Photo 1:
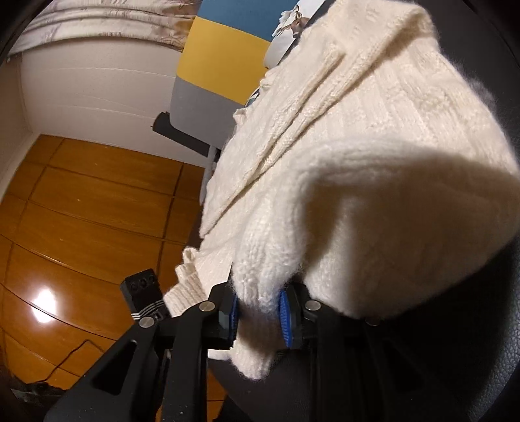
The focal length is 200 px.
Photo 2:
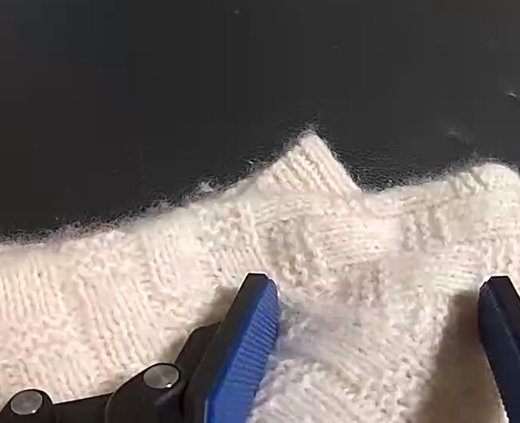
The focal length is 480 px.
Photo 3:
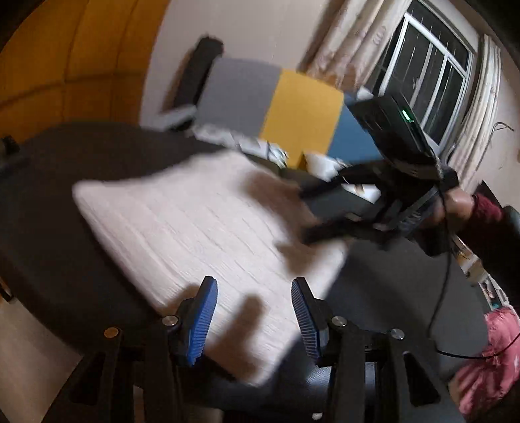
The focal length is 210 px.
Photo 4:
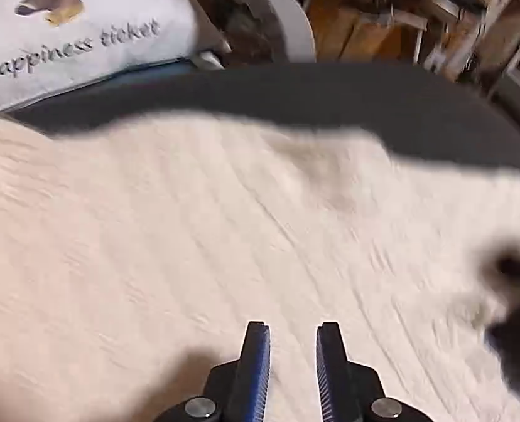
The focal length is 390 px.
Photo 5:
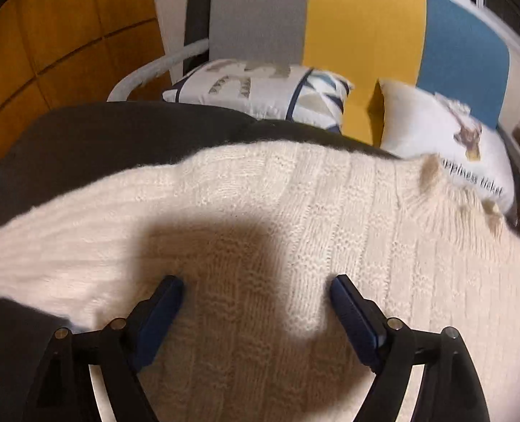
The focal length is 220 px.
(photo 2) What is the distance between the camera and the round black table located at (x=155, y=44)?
23.2 cm.

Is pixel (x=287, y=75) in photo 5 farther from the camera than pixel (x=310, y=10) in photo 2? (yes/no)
Yes.

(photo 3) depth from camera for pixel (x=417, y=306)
29.8 cm.

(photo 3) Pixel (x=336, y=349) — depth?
6.5 cm.

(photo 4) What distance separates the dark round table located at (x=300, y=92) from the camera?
31.2 cm.

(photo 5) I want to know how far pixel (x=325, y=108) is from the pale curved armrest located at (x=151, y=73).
52.9 cm.

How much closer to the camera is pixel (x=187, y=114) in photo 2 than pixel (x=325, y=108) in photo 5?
23.5 cm.

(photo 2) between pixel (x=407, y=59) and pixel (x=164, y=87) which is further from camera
Pixel (x=407, y=59).

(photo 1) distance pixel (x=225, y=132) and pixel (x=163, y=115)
55.1 cm.

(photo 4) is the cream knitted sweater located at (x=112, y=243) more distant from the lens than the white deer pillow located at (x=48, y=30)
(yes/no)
No.

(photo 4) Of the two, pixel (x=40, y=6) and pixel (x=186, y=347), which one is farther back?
Pixel (x=40, y=6).

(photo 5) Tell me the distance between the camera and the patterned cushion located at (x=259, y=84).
47.9 cm.

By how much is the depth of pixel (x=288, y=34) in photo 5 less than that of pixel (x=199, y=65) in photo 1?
23.0 cm.

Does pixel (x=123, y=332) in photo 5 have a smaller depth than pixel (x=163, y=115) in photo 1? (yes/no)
Yes.

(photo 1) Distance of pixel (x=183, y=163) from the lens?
174.5 cm.

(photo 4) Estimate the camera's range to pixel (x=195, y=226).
17.7 cm.

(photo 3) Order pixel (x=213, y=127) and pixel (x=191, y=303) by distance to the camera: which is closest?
Pixel (x=191, y=303).

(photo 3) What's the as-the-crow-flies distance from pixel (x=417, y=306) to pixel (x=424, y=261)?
23.6 cm.

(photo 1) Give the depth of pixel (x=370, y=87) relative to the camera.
8.7 cm.

